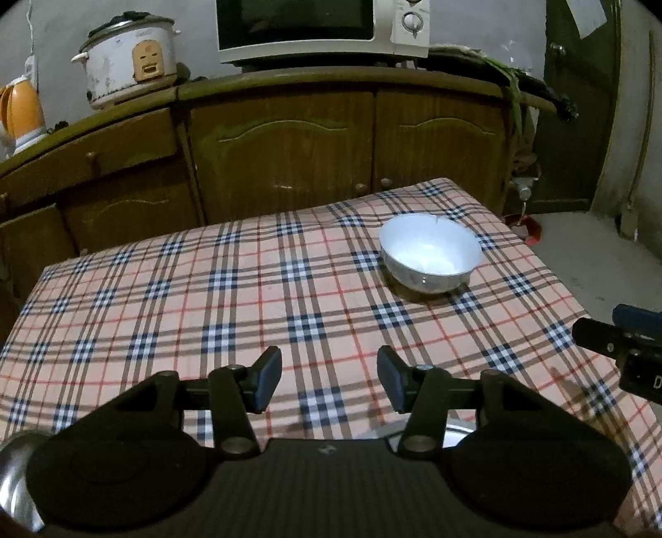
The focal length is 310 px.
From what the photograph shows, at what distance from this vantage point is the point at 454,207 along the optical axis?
1.785ft

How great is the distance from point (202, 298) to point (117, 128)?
1.377ft

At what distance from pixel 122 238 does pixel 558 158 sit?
1.951 metres

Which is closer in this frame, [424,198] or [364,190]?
[424,198]

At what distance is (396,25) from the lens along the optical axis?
18.98 inches

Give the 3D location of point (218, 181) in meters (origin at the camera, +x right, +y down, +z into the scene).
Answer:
(-0.233, -0.210, 0.593)

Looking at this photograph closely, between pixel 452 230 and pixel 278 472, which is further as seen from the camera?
pixel 452 230

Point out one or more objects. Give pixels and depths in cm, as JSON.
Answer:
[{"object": "glossy white bowl", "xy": [430, 253], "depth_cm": 40.7}, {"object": "table", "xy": [166, 298], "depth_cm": 37.5}]

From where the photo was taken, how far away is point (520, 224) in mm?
997

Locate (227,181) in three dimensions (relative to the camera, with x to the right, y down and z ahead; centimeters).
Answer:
(-21.5, -21.0, 59.7)

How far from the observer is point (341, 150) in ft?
1.948

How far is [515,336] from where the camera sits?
0.317m

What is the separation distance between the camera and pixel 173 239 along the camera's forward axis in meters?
0.486

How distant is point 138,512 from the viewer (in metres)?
0.034

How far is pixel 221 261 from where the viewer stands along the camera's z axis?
16.91 inches

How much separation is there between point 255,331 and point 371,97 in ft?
1.614

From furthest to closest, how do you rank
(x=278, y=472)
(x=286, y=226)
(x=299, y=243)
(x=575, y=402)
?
1. (x=286, y=226)
2. (x=299, y=243)
3. (x=575, y=402)
4. (x=278, y=472)

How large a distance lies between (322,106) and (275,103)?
9.0 cm
